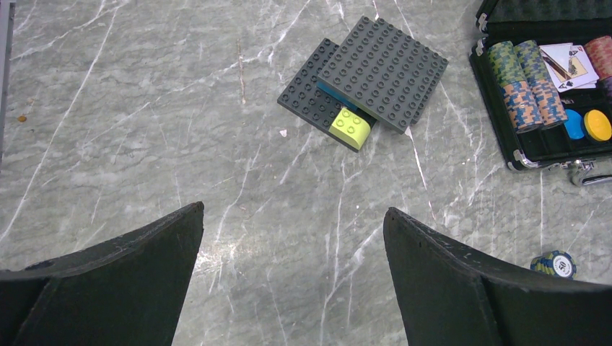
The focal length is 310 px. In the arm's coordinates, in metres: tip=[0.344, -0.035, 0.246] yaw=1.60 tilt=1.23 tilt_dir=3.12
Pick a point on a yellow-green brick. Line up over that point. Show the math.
Yellow-green brick: at (349, 129)
Going straight down, the gripper lands at: (269, 254)
Error right in the picture ~ 0.092 m
Error up in the picture ~ 0.153 m
Picture right, in the arm's axes = (cos(yaw), sin(yaw)) = (cos(1.60), sin(1.60)) = (-0.029, 1.000)
Picture up, in the arm's axes = (-sin(yaw), cos(yaw)) = (-1.000, -0.029)
Move = error right * picture right + error up * picture up = 0.092 * (-0.029, 1.000) + 0.153 * (-1.000, -0.029) = (-0.156, 0.088) m
Goal = tip + move = (0.344, -0.035) + (-0.156, 0.088) = (0.188, 0.053) m
Distance to move = sqrt((-0.156)**2 + 0.088**2) = 0.179 m
Lined up before moving (within 0.02 m)? 0.179 >= 0.02, so no
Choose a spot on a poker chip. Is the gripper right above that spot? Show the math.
Poker chip: at (555, 263)
Going straight down, the gripper lands at: (269, 254)
Error right in the picture ~ 0.363 m
Error up in the picture ~ -0.006 m
Picture right, in the arm's axes = (cos(yaw), sin(yaw)) = (cos(1.60), sin(1.60)) = (-0.029, 1.000)
Picture up, in the arm's axes = (-sin(yaw), cos(yaw)) = (-1.000, -0.029)
Move = error right * picture right + error up * picture up = 0.363 * (-0.029, 1.000) + (-0.006) * (-1.000, -0.029) = (-0.005, 0.363) m
Goal = tip + move = (0.344, -0.035) + (-0.005, 0.363) = (0.339, 0.328) m
Distance to move = sqrt((-0.005)**2 + 0.363**2) = 0.363 m
Lined up (within 0.02 m)? 0.363 >= 0.02, so no
